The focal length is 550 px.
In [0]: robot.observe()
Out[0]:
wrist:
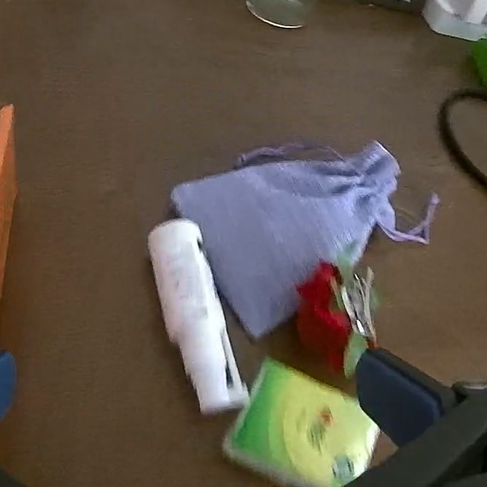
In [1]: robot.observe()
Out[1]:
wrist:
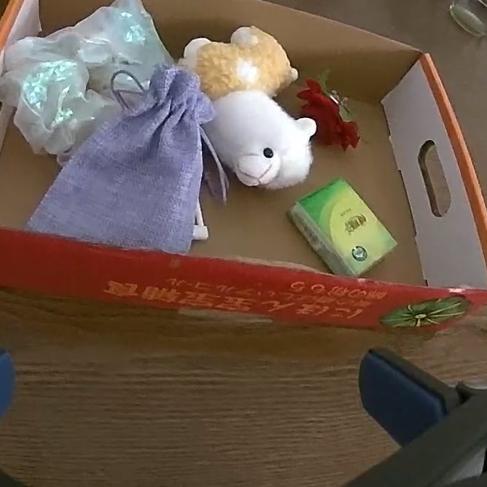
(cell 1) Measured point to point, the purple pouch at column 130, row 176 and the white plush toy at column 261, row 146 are 89 millimetres apart.
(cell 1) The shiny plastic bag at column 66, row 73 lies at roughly 316 millimetres from the camera.
